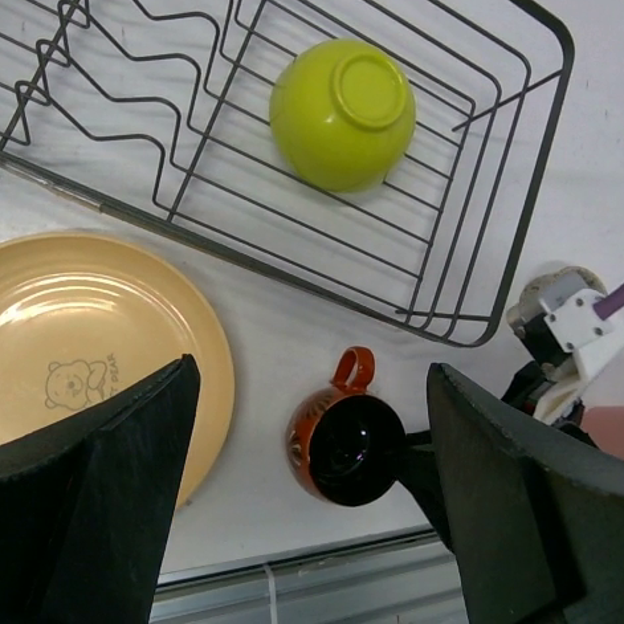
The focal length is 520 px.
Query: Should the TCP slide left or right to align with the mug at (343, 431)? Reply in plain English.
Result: Right for the mug at (343, 431).
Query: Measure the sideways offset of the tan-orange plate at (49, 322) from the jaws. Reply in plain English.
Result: That's 7.1in left.
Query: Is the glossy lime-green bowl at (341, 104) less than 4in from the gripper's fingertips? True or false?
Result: false
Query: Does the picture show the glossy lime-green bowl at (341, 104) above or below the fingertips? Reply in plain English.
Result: In the picture, the glossy lime-green bowl at (341, 104) is above the fingertips.
